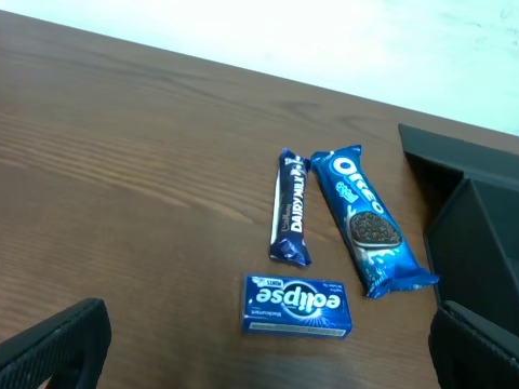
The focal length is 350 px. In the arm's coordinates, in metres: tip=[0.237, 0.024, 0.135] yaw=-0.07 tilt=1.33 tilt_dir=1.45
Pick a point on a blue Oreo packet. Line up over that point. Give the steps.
Blue Oreo packet: at (390, 271)
Going straight down, the gripper lands: below the picture
Error right in the picture ≈ 0.120 m
Error up in the picture ≈ 0.118 m
Picture right, in the arm's axes = (cos(yaw), sin(yaw)) = (cos(-0.07), sin(-0.07)) = (0.998, -0.070)
Picture up, in the arm's axes = (-sin(yaw), cos(yaw)) = (0.070, 0.998)
Move = error right × picture right + error up × picture up = 0.120 × (0.998, -0.070) + 0.118 × (0.070, 0.998) = (0.128, 0.109) m
New position = tip + move = (0.237, 0.024) + (0.128, 0.109) = (0.365, 0.133) m
Length of the move = √(0.128² + 0.109²) = 0.168 m
Lined up before moving (within 0.02 m)? 0.168 ≥ 0.02, so no
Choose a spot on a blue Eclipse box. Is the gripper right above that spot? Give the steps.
Blue Eclipse box: at (297, 307)
Going straight down, the gripper lands: below the picture
Error right in the picture ≈ 0.047 m
Error up in the picture ≈ 0.086 m
Picture right, in the arm's axes = (cos(yaw), sin(yaw)) = (cos(-0.07), sin(-0.07)) = (0.998, -0.070)
Picture up, in the arm's axes = (-sin(yaw), cos(yaw)) = (0.070, 0.998)
Move = error right × picture right + error up × picture up = 0.047 × (0.998, -0.070) + 0.086 × (0.070, 0.998) = (0.053, 0.083) m
New position = tip + move = (0.237, 0.024) + (0.053, 0.083) = (0.290, 0.107) m
Length of the move = √(0.053² + 0.083²) = 0.098 m
Lined up (within 0.02 m)? 0.098 ≥ 0.02, so no
